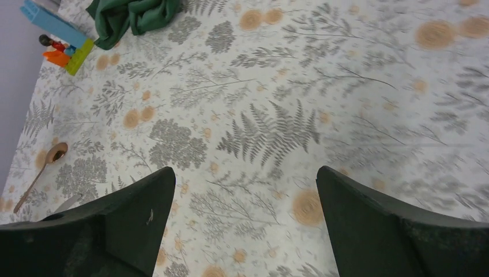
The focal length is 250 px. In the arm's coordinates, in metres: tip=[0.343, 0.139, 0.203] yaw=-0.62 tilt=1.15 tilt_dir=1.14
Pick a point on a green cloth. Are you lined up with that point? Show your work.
Green cloth: pixel (146, 14)
Going straight down, the gripper lands at: (307, 188)
Offset right in the picture ≈ -0.262 m
Offset up in the picture ≈ 0.319 m
Picture right, in the arm's axes = (cos(yaw), sin(yaw)) = (cos(-0.62), sin(-0.62)) = (0.814, -0.581)
Picture up, in the arm's axes = (-sin(yaw), cos(yaw)) = (0.581, 0.814)
Move = offset right × picture right + offset up × picture up = -0.262 × (0.814, -0.581) + 0.319 × (0.581, 0.814) = (-0.028, 0.412) m
Goal = tip + move = (0.343, 0.139) + (-0.028, 0.412) = (0.315, 0.551) m
Distance to move = √((-0.028)² + 0.412²) = 0.413 m
Lined up (within 0.02 m)? 0.413 ≥ 0.02, so no
